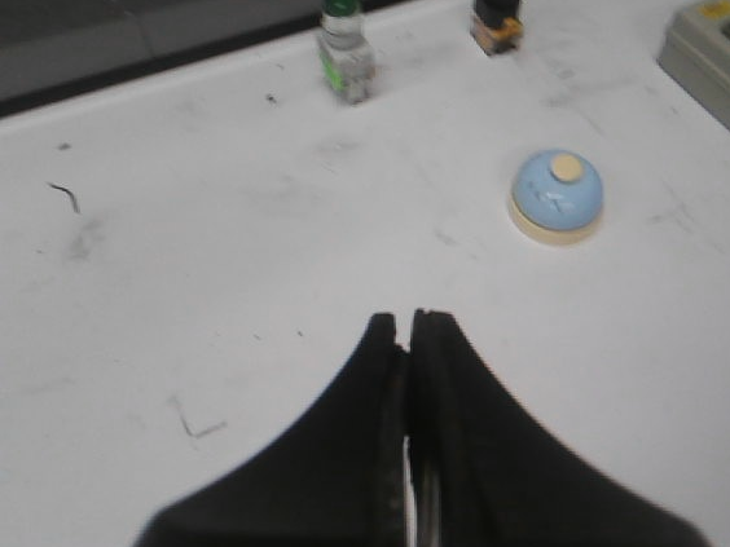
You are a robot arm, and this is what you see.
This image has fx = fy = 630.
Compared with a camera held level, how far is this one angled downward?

60 degrees

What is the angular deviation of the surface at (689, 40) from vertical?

4 degrees

